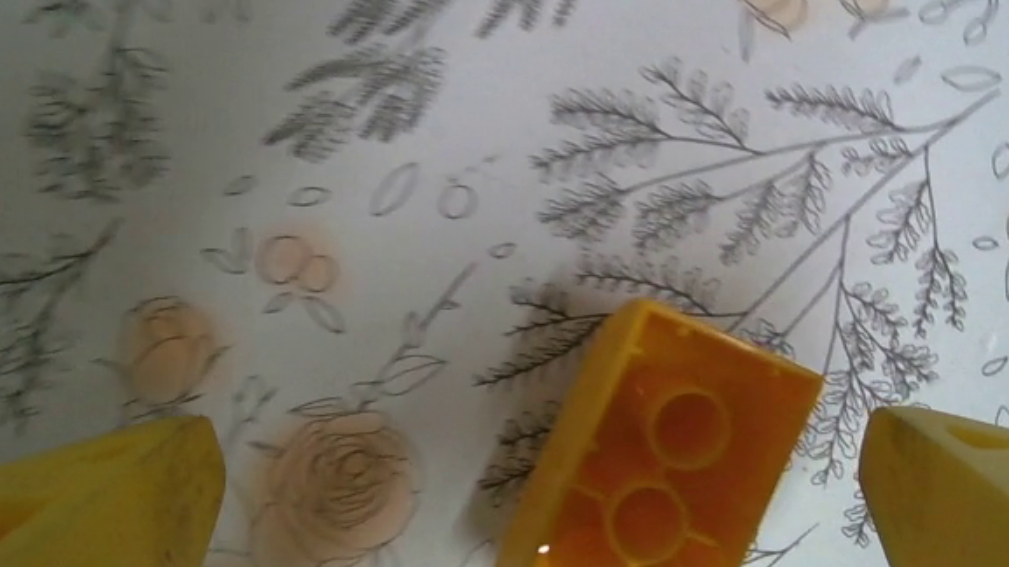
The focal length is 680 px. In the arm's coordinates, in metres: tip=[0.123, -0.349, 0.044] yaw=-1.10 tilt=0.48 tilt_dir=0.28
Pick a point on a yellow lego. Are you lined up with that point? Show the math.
Yellow lego: pixel (682, 419)
Where the gripper would land: (523, 386)
Offset right in the picture ≈ 0.023 m
Offset up in the picture ≈ -0.001 m
Picture right, in the arm's axes = (cos(yaw), sin(yaw)) = (cos(-1.10), sin(-1.10)) = (0.454, -0.891)
Picture up, in the arm's axes = (-sin(yaw), cos(yaw)) = (0.891, 0.454)
Move = offset right × picture right + offset up × picture up = 0.023 × (0.454, -0.891) + (-0.001) × (0.891, 0.454) = (0.010, -0.021) m
New position = tip + move = (0.123, -0.349) + (0.010, -0.021) = (0.133, -0.370) m
Length of the move = √(0.010² + (-0.021)²) = 0.023 m
Lined up (within 0.02 m)? 0.023 ≥ 0.02, so no
